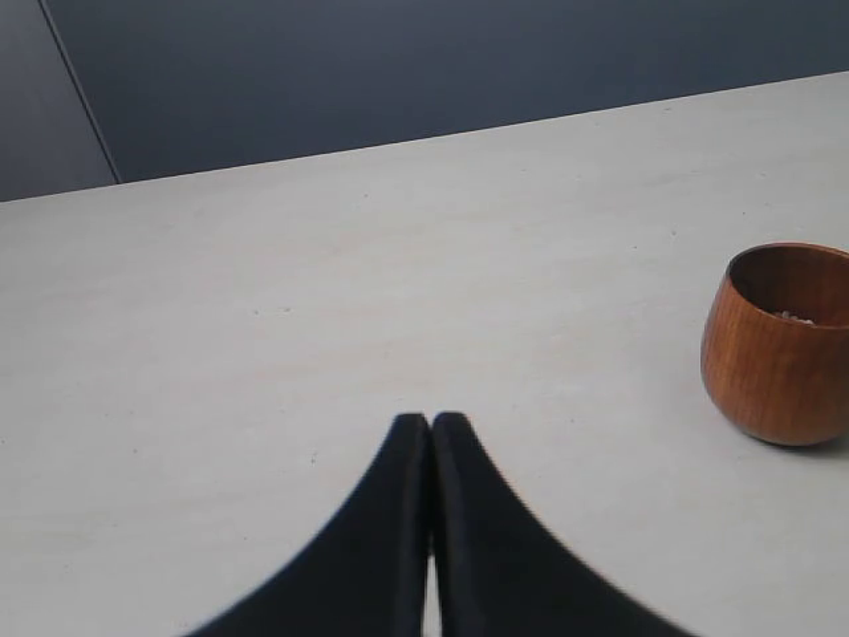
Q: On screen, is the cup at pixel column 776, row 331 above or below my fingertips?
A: Above.
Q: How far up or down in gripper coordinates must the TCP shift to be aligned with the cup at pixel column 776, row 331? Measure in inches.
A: Down: 1.6 inches.
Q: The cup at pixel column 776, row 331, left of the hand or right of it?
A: Right.
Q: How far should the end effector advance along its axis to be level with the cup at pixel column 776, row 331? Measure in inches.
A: 5.8 inches.
